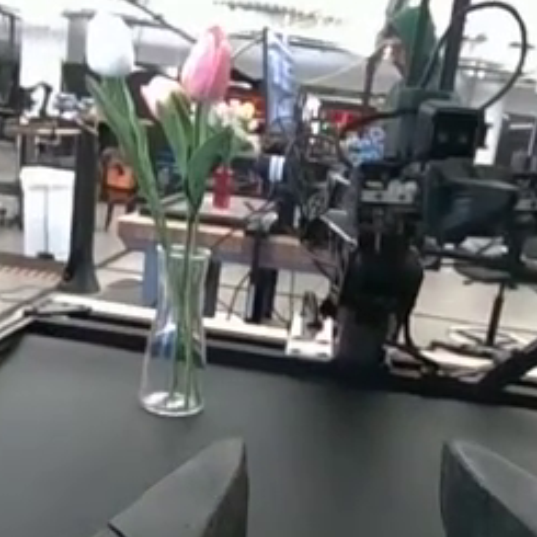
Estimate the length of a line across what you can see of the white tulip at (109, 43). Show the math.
True size ≈ 5.1 cm
Edges: (109, 14), (109, 75)
Size in pixels = 75 − 14 = 61 px
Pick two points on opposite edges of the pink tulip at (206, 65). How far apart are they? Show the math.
True size ≈ 4.3 cm
Edges: (206, 33), (206, 101)
Size in pixels = 101 − 33 = 68 px
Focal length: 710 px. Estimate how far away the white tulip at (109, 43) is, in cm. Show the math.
Depth = focal length × true size / size in pixels = 710 × 5.1 / 61 = 59.4 cm
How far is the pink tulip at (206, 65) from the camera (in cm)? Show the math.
Depth = focal length × true size / size in pixels = 710 × 4.3 / 68 = 44.9 cm
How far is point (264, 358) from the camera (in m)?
0.789
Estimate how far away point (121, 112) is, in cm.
56.2
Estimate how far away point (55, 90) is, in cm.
479.6
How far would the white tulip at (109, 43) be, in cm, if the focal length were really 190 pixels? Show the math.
Depth = focal length × true size / size in pixels = 190 × 5.1 / 61 = 15.9 cm
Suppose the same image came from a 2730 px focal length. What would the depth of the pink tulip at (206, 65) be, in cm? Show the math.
Depth = focal length × true size / size in pixels = 2730 × 4.3 / 68 = 172.6 cm
